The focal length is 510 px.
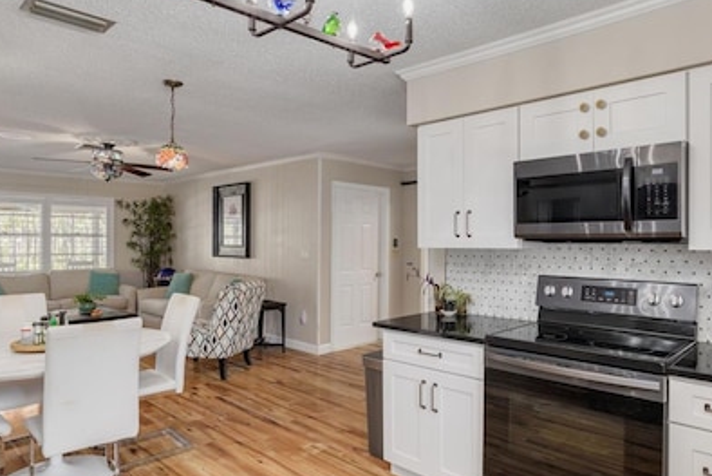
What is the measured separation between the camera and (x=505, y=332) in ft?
8.18

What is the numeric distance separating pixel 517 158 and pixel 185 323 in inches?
92.6

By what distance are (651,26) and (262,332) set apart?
5660mm

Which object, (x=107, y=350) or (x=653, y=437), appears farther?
(x=107, y=350)

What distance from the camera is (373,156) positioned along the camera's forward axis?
646 cm

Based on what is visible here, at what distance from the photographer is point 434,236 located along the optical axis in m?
3.06

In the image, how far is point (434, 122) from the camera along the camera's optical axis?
10.2 ft

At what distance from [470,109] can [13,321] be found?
11.3 feet

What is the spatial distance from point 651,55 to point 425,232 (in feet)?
4.88

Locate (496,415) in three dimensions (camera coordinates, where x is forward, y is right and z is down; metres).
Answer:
(2.31, 0.65, 0.82)

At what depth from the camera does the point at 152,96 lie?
402 cm

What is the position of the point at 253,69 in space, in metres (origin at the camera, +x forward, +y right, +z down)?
(3.34, -0.64, -1.07)

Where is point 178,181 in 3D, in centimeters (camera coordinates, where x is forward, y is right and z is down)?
(880, -294, -92)

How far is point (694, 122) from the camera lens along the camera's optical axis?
2093 millimetres

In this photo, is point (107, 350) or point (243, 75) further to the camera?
point (243, 75)

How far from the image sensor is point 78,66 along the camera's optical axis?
3364 mm

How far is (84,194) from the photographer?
8.48 meters

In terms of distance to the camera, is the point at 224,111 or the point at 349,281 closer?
the point at 224,111

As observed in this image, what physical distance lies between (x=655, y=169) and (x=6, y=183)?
859 cm

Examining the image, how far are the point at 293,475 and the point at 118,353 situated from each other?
4.04 ft

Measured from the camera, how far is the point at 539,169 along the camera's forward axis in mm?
2508

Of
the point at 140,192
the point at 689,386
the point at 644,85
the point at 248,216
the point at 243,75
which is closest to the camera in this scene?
the point at 689,386

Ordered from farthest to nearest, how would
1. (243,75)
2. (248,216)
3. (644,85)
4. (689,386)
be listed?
(248,216)
(243,75)
(644,85)
(689,386)
